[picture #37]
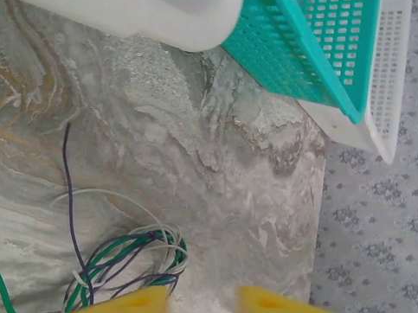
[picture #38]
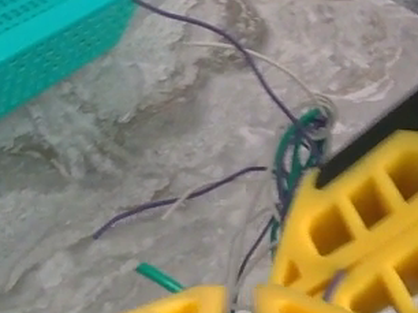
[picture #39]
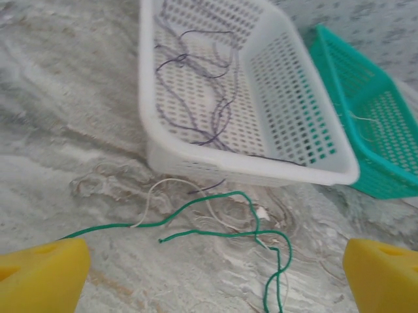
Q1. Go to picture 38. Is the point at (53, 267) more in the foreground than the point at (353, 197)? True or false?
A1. False.

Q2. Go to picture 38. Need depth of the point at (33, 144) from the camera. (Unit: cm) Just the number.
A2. 36.2

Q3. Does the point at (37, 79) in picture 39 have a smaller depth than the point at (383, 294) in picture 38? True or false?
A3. False.

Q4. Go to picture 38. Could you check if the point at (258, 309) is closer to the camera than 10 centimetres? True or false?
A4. True.

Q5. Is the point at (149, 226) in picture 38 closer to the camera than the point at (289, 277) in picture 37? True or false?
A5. True.

